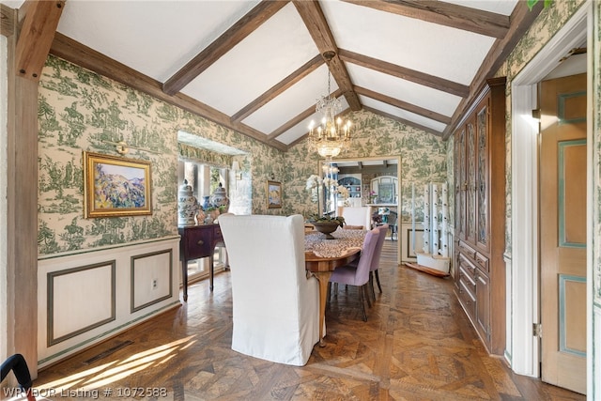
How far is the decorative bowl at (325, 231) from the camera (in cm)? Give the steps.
Opposite edges: (311, 223), (339, 223)
Real size ≈ 31.8 cm
Size in pixels = 339 − 311 = 28 px
Focal length ≈ 270 px
Distance = focal length × real size ÷ size in pixels = 270 × 31.8 ÷ 28 = 306.6 cm
